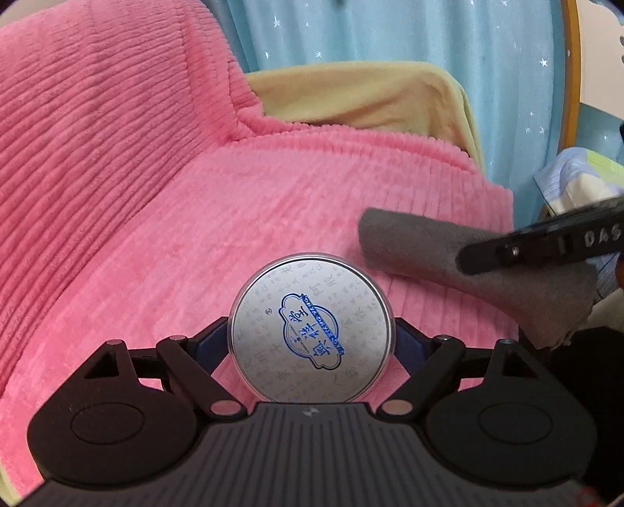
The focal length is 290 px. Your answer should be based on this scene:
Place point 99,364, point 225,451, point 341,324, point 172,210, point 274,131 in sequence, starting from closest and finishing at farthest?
point 225,451, point 99,364, point 341,324, point 172,210, point 274,131

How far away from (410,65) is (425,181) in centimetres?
24.5

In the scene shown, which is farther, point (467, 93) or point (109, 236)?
point (467, 93)

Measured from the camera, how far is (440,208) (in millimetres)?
301

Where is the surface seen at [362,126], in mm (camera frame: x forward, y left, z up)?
(519, -98, 241)

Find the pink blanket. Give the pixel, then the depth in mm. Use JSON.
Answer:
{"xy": [195, 234], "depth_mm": 365}

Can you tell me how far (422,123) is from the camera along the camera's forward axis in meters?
0.471

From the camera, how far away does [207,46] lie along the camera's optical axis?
44.2 centimetres

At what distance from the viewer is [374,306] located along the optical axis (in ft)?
0.401

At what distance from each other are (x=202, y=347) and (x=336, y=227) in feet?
0.752

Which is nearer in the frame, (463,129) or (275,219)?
(275,219)

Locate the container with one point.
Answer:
(311, 328)

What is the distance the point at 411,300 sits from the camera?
22.8 cm

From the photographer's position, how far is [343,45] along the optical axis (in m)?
0.514

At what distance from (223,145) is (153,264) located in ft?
1.026

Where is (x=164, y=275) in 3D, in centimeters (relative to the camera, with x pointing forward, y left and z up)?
(32.3, 17.4, -2.5)

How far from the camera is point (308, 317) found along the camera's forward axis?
0.125 meters

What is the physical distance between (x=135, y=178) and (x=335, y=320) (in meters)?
0.447

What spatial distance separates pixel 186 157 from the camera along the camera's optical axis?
501 millimetres
